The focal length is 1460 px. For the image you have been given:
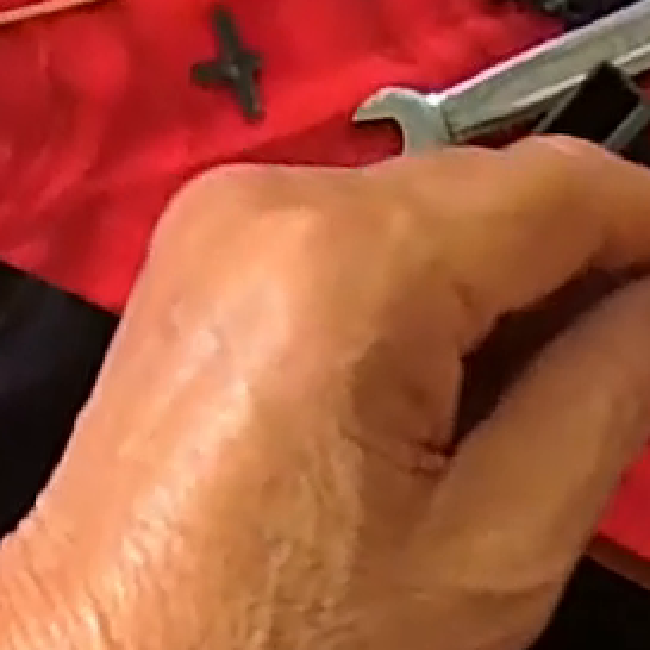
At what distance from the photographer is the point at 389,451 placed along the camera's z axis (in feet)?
0.625

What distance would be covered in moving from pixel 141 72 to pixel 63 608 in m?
0.130

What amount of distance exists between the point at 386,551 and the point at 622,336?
2.10 inches

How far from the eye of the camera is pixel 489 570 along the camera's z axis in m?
0.198

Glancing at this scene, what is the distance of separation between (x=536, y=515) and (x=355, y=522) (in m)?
0.029

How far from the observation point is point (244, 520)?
0.189 metres

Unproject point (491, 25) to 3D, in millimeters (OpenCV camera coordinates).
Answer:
(33, -59, 291)

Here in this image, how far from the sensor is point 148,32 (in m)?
0.294

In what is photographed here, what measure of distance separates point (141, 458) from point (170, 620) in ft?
0.073

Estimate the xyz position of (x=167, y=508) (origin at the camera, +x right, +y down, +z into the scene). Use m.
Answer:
(-0.021, 0.024, 0.194)

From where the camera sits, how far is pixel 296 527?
0.189m

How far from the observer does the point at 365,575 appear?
0.629ft

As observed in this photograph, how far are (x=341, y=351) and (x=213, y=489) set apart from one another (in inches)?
0.99

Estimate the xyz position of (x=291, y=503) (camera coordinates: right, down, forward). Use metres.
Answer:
(-0.004, 0.023, 0.189)

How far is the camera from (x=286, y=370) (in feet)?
0.616

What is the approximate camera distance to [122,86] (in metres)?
0.293

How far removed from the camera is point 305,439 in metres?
0.188
